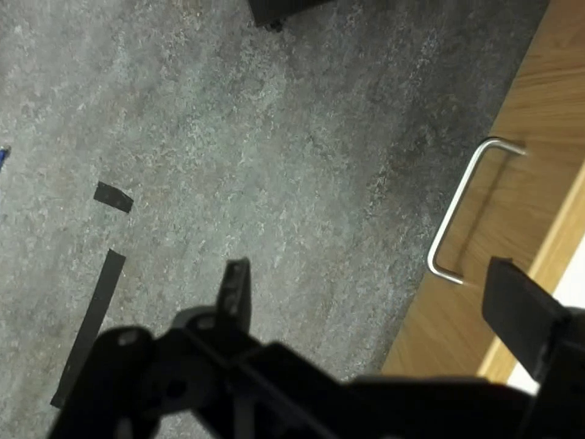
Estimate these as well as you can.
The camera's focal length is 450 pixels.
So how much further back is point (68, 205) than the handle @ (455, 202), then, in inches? 32.7 inches
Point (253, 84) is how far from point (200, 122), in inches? 6.3 inches
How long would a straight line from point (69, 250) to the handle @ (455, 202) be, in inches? 44.1 inches
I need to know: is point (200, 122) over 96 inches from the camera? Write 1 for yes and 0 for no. 0
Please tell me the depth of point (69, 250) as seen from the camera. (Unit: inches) 46.5 inches
